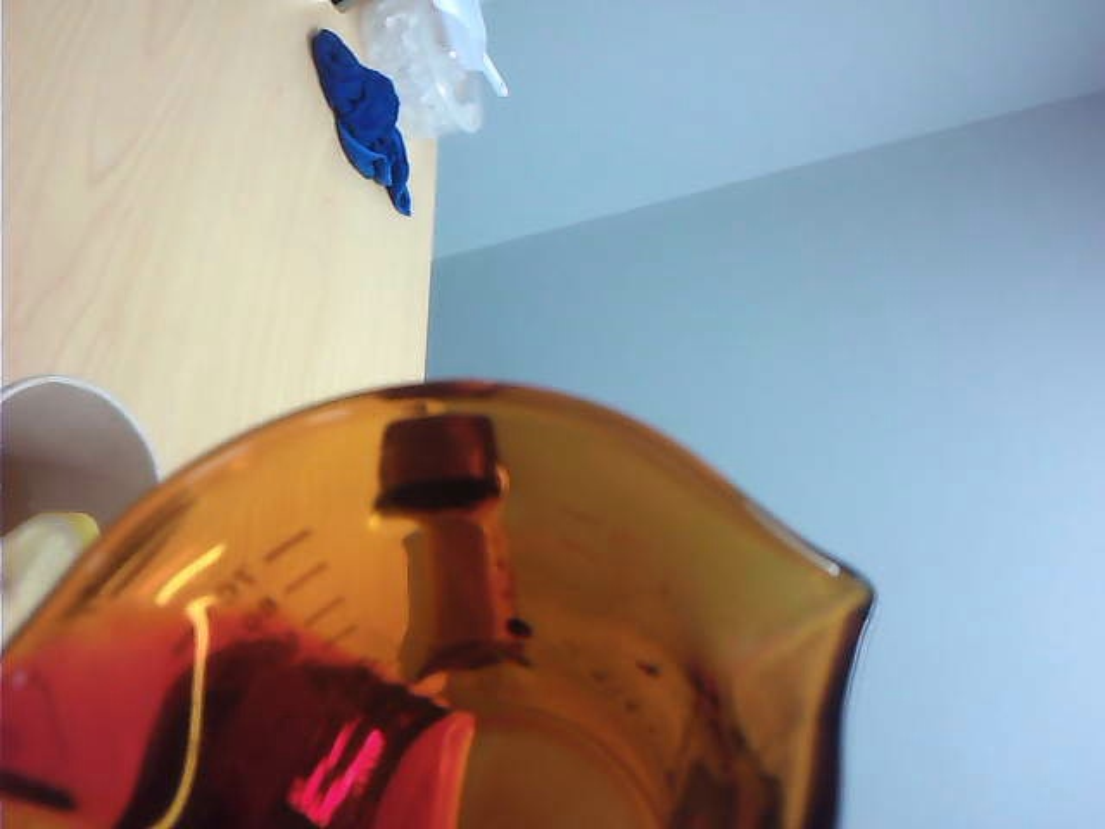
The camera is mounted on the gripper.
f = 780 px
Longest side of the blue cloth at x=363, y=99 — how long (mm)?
Roughly 162 mm at its longest.

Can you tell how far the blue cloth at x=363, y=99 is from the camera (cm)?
The camera is 70.7 cm from the blue cloth at x=363, y=99.

